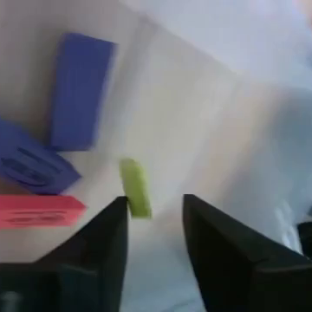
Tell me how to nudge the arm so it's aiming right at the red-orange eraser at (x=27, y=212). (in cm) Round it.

left 5; down 0

